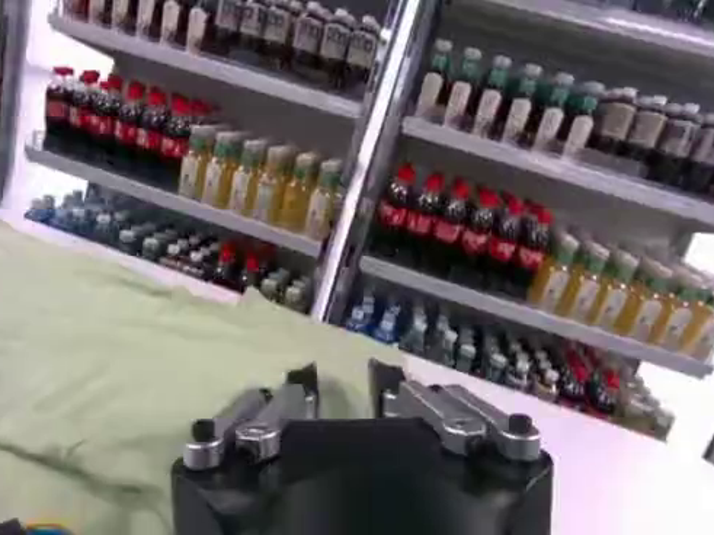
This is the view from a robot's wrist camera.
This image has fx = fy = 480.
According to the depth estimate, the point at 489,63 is 1.20 metres from the camera.
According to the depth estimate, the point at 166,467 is 0.27 metres from the camera.
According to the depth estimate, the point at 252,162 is 1.27 metres from the camera.
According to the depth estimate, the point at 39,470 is 0.24 metres from the camera.
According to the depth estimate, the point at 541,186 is 1.46 metres from the camera.
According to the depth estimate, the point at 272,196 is 1.26 metres from the camera.
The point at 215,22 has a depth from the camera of 1.23 metres.
